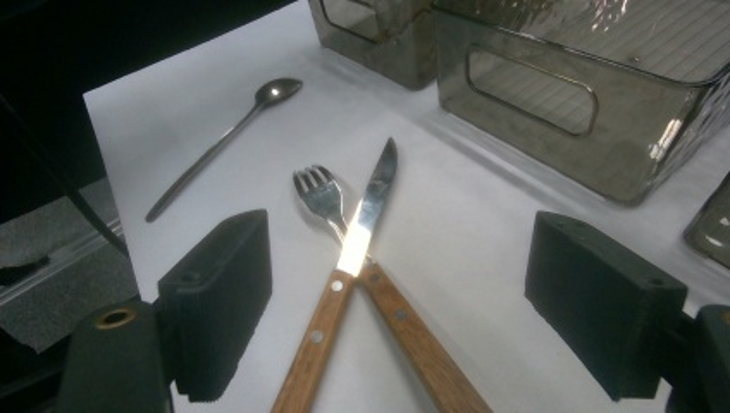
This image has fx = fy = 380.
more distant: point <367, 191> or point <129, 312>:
point <367, 191>
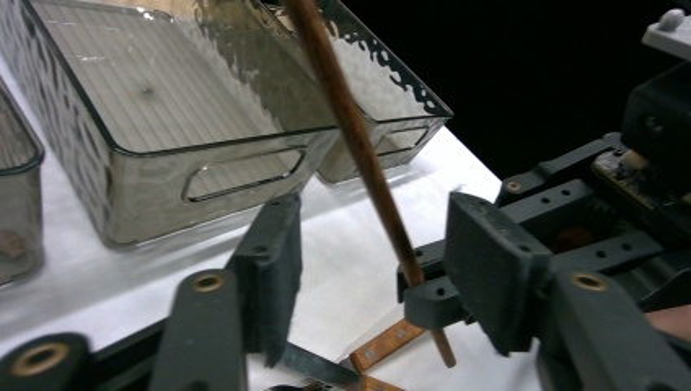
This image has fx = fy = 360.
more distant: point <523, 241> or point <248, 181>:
point <248, 181>
